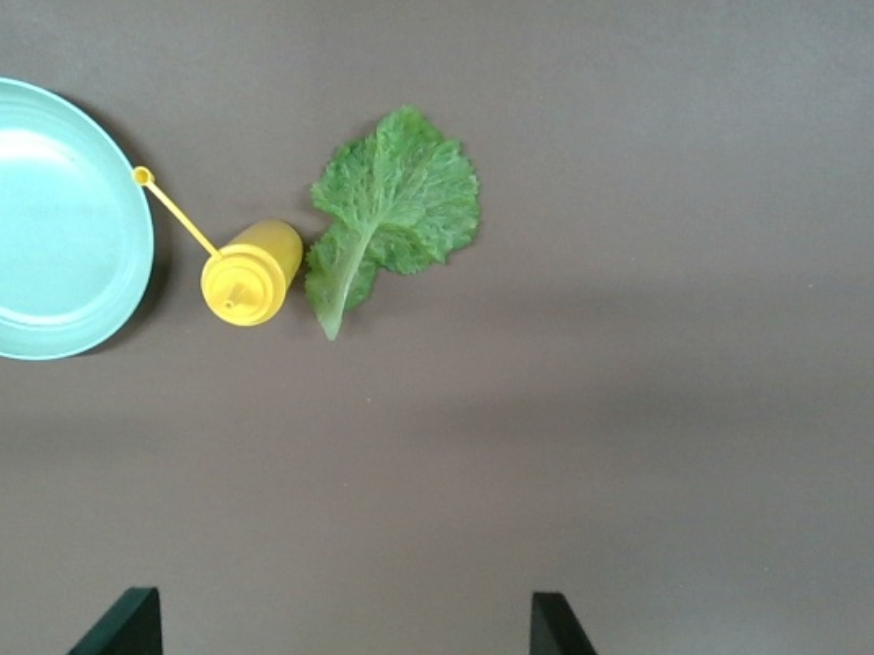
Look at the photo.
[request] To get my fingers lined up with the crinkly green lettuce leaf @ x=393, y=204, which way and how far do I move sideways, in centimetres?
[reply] Right by 1.4 cm.
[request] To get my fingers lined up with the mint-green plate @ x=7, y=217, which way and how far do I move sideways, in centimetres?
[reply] Left by 27.4 cm.
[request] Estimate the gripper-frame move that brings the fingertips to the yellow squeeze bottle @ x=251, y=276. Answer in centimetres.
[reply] Left by 6.5 cm, up by 9.4 cm, forward by 19.4 cm.
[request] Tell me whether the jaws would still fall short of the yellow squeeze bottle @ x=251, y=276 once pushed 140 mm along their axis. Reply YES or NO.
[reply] YES.
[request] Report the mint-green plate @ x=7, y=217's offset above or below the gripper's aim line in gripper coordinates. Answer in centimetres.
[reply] Up by 14.3 cm.
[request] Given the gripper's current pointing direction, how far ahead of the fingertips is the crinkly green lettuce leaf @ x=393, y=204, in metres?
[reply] About 0.318 m.
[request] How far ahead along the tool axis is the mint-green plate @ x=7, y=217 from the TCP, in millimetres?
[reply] About 324 mm.
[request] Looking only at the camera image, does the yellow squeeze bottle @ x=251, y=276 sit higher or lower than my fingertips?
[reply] Higher.
